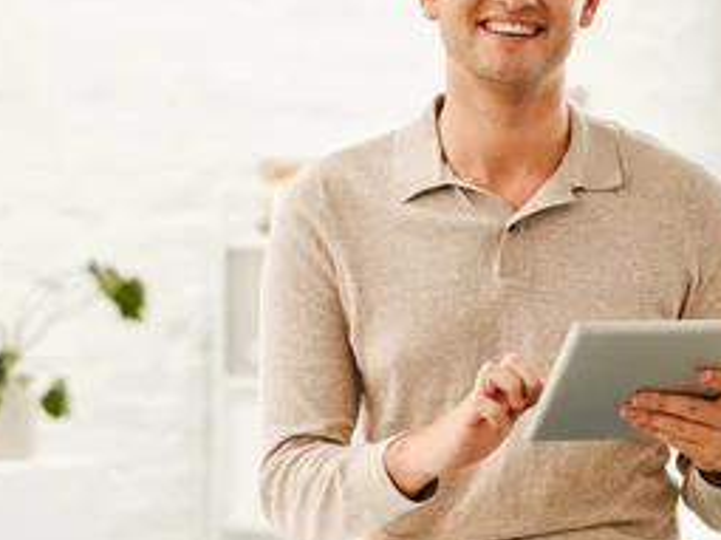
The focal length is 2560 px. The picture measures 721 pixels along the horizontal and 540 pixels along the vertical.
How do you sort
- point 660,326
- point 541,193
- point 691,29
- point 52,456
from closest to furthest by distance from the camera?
point 660,326, point 541,193, point 52,456, point 691,29

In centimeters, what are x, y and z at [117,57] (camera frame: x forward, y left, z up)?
(641, 61, 53)

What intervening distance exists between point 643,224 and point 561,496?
0.32 metres

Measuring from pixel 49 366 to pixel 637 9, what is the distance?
226cm

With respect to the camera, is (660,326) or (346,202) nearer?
(660,326)

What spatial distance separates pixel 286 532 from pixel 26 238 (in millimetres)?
3605

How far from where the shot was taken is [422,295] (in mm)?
2653

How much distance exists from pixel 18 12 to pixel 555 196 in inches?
145

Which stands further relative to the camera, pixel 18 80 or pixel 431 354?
pixel 18 80

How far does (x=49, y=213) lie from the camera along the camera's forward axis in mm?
6237

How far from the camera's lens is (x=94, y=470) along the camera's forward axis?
224 inches

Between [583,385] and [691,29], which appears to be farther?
[691,29]

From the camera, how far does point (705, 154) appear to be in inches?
302

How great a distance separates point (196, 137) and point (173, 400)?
2.22 feet

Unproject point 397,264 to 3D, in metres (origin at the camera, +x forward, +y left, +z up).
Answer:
(2.68, -0.04, 0.01)

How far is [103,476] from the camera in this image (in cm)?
576

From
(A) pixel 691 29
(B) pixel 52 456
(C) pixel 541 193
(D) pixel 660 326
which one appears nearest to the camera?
(D) pixel 660 326

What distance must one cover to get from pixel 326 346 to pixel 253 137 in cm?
406

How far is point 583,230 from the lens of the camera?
2691 mm

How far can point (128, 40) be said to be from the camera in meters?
6.43

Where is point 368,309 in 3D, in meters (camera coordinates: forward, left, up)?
(2.68, -0.01, -0.04)

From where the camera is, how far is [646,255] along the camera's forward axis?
2.70 meters

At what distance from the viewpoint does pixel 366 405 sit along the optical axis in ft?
8.96
